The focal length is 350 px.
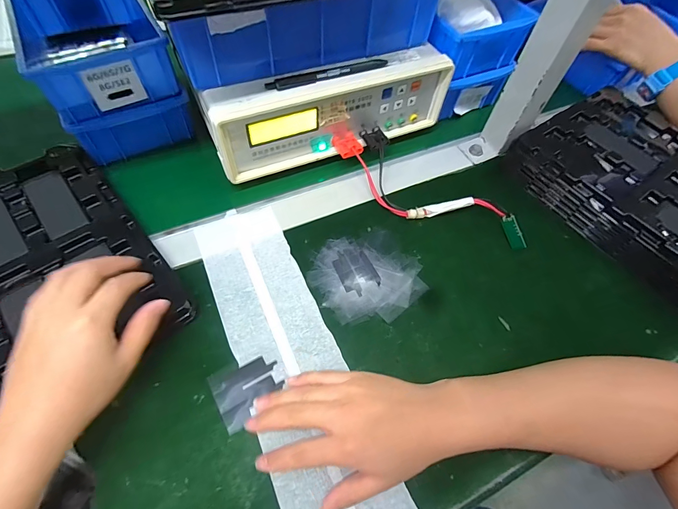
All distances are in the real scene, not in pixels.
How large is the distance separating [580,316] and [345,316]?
0.794 feet

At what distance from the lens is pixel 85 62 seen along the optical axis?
340mm

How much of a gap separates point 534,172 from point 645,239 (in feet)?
0.435

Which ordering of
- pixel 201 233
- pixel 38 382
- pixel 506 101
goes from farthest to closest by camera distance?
pixel 506 101, pixel 201 233, pixel 38 382

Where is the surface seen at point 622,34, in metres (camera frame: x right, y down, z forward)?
(0.389, -0.301, 0.484)

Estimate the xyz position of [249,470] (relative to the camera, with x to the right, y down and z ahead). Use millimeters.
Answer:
(-70, 169, 276)

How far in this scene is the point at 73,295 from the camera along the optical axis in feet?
0.797

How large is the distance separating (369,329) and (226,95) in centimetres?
27.1

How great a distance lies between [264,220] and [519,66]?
0.339m

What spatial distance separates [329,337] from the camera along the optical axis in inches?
13.18

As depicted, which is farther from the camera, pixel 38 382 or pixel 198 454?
pixel 198 454

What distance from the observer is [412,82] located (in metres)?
0.419

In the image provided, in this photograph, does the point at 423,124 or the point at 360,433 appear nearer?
the point at 360,433

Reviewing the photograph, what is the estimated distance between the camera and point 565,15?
33.9 centimetres

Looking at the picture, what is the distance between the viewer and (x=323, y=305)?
35.1 centimetres

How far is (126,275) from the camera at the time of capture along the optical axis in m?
0.279

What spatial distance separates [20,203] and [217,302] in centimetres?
23.9

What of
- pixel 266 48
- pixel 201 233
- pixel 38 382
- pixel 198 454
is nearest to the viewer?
pixel 38 382

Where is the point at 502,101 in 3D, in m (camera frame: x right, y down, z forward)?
(0.205, -0.191, 0.441)

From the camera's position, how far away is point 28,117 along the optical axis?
1.482 ft

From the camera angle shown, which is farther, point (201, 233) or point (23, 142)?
point (23, 142)

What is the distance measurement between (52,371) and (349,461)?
20.2 cm

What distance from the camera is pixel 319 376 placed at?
0.298 m
